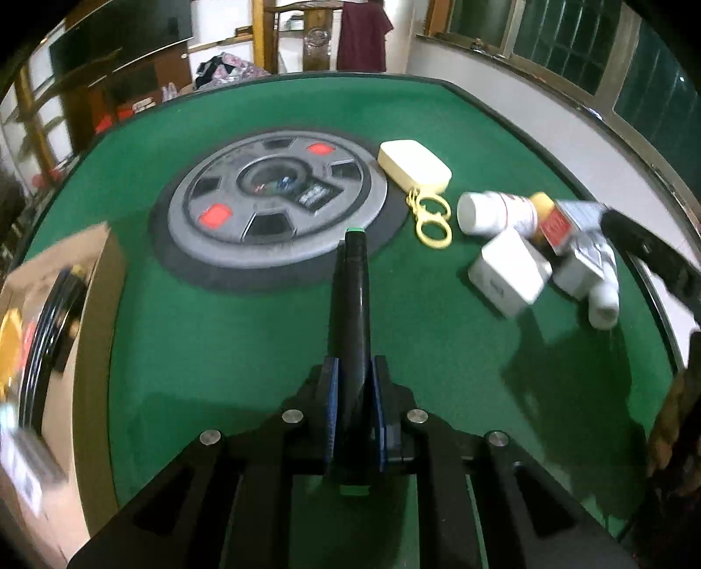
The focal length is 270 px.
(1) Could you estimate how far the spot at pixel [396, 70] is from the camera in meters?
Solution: about 1.321 metres
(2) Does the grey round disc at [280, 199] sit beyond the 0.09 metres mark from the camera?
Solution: yes
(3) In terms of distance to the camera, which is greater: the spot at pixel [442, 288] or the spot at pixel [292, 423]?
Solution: the spot at pixel [442, 288]
